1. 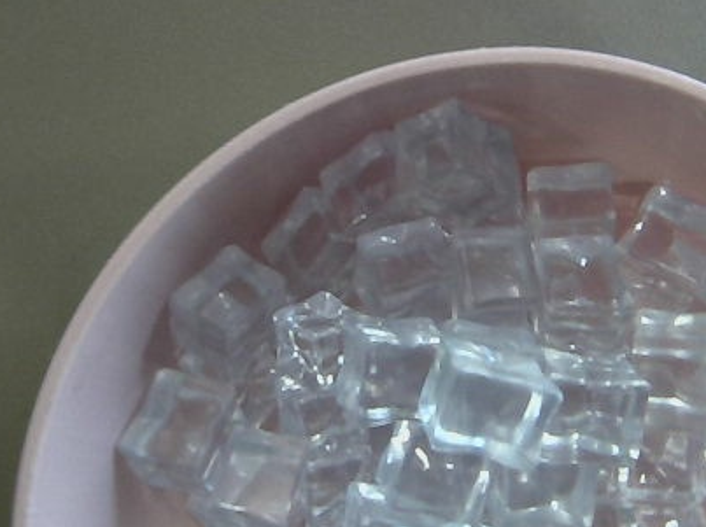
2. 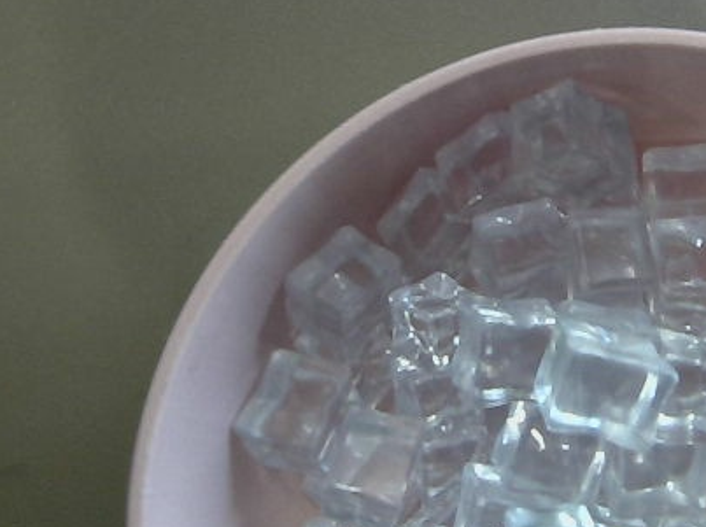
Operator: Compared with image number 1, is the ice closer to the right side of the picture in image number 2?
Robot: Yes.
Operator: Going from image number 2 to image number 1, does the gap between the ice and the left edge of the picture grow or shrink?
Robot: Shrink.
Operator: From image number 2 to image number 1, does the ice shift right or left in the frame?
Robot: Left.
